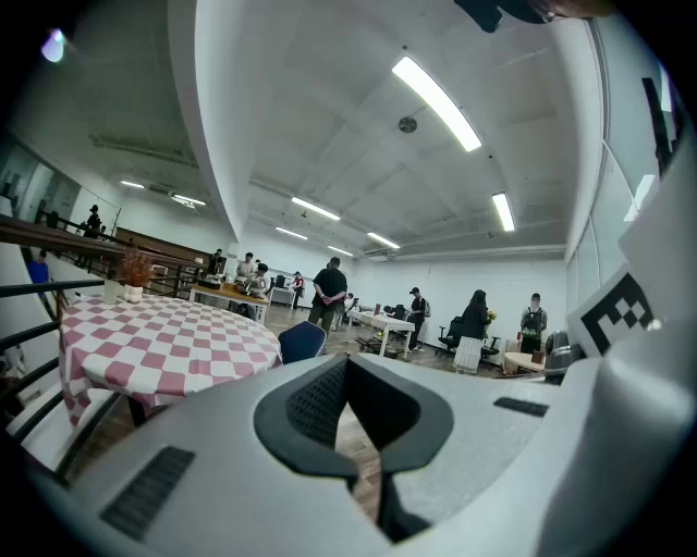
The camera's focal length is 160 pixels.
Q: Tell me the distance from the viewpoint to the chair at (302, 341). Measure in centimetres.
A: Depth: 100.8cm.
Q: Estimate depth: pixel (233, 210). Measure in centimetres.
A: 336.4cm.
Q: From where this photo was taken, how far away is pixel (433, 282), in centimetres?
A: I'd estimate 483.7cm.
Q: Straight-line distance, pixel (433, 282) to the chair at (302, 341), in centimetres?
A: ~491.0cm
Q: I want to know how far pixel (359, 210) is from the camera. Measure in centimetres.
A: It's about 472.8cm away.
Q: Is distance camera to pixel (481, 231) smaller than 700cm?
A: yes
